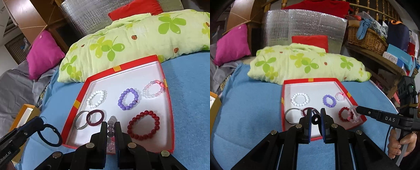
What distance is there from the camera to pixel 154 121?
0.586ft

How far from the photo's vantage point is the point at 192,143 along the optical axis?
0.361 feet

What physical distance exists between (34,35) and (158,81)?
1183 mm

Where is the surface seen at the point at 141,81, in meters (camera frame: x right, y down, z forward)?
(0.099, -0.012, 0.277)

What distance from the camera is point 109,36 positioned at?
1.273 ft

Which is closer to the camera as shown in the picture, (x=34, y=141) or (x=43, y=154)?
(x=43, y=154)

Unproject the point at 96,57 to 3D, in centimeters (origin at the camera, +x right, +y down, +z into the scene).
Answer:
(-3.4, -10.8, 40.6)

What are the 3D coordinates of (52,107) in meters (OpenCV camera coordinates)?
(-0.268, 0.106, 0.490)

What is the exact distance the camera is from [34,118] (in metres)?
0.148

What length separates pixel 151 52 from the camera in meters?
0.301

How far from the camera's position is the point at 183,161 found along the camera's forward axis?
99 mm

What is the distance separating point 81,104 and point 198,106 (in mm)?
330

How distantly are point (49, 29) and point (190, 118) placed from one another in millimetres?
1072

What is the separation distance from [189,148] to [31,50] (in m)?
1.187

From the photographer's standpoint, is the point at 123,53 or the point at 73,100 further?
the point at 73,100

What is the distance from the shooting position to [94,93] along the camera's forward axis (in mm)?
351

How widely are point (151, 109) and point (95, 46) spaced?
323 mm

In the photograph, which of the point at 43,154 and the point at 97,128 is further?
the point at 43,154

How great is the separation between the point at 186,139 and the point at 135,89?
17.1cm

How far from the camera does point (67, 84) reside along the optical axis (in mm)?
588

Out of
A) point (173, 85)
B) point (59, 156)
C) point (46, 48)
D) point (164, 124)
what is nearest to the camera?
point (59, 156)

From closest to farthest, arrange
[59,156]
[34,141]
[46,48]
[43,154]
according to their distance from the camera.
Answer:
[59,156] → [43,154] → [34,141] → [46,48]

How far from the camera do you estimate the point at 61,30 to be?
2.916 ft
